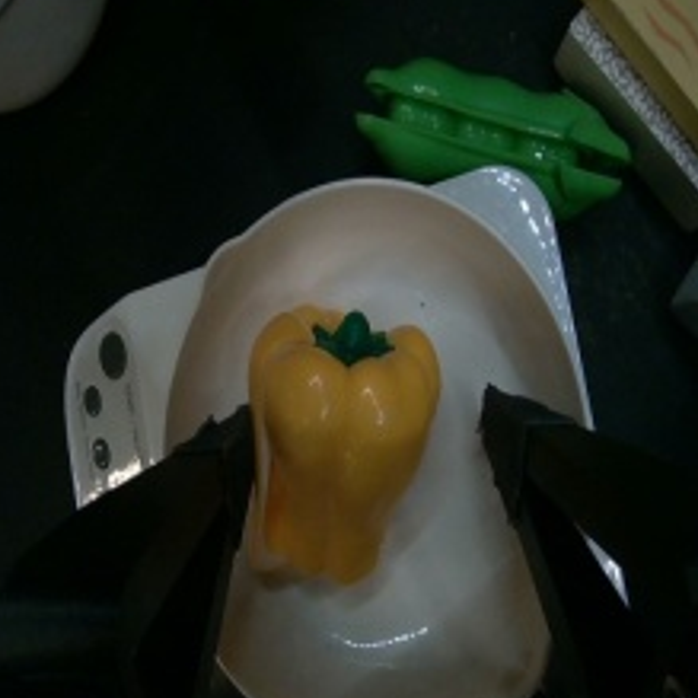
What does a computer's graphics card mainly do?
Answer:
It produces the images that are shown on the screen.
Say the depth of the wooden block at (x=677, y=58). Answer in a sentence.
Answer:
Looking through the camera, the wooden block at (x=677, y=58) is about 15.9 centimetres away.
How far is the spot at (x=243, y=661) from me, looking through this camera? Answer in a sentence.
Answer:
The camera is separated from the spot at (x=243, y=661) by 13.5 centimetres.
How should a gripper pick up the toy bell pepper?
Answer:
Gently, by its sides
Guess how far the spot at (x=94, y=441) is from the lens. Tell me briefly.
Answer:
The depth of the spot at (x=94, y=441) is 17.7 centimetres.
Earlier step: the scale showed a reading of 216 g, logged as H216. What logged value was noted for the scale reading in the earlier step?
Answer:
H216 (216 g)
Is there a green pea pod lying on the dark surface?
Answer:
Yes, a green pea pod is lying there.
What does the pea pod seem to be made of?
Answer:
It seems to be made of shiny plastic.
Let me know the depth of the spot at (x=361, y=664). Answer in a sentence.
Answer:
The distance from the camera to the spot at (x=361, y=664) is 14.6 centimetres.
